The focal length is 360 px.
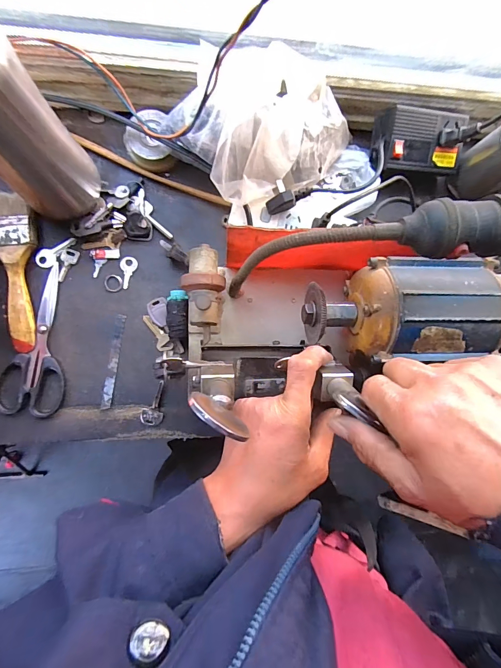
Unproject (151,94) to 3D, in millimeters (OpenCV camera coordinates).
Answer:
(-110, -266, 395)

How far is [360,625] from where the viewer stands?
8.62 inches

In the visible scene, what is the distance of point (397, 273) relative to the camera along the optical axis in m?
0.30

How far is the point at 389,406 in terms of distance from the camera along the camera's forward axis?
0.21 m

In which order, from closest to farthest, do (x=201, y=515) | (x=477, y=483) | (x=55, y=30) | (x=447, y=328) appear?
(x=477, y=483)
(x=201, y=515)
(x=447, y=328)
(x=55, y=30)

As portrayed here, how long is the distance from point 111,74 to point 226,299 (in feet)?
0.85

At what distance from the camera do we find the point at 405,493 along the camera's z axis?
0.682 feet

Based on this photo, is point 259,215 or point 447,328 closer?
point 447,328

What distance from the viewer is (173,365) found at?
0.30 metres

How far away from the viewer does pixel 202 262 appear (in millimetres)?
303

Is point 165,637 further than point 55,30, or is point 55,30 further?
point 55,30

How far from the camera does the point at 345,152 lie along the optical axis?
0.44 metres

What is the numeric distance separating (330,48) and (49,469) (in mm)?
1213

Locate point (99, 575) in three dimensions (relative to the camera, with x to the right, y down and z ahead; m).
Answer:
(-0.101, 0.161, 0.237)

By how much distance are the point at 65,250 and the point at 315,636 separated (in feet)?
1.38

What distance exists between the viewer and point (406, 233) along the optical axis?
23.3 centimetres

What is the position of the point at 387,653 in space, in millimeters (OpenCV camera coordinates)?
(76, 177, 197)

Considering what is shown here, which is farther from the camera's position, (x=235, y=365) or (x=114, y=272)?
(x=114, y=272)

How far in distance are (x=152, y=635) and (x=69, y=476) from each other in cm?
108.7

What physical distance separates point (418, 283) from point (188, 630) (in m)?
0.28

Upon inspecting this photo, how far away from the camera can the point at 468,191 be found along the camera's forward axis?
1.491 feet

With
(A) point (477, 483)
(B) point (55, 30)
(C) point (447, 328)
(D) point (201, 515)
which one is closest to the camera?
(A) point (477, 483)

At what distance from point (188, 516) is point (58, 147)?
0.33 meters
